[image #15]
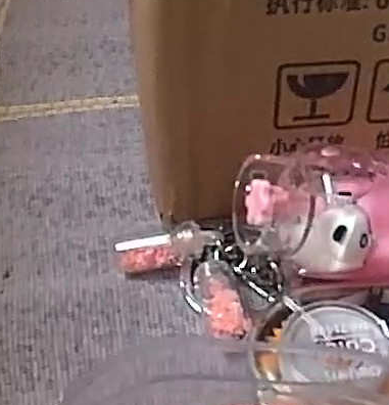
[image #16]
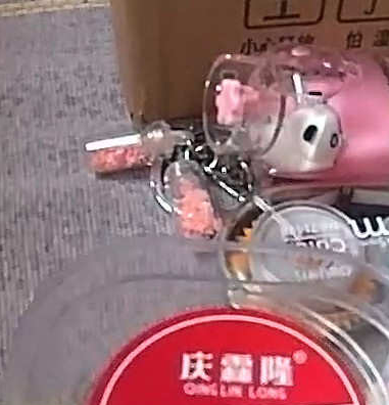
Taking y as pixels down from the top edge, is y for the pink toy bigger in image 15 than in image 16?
yes
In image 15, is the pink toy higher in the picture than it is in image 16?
no
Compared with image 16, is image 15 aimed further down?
no
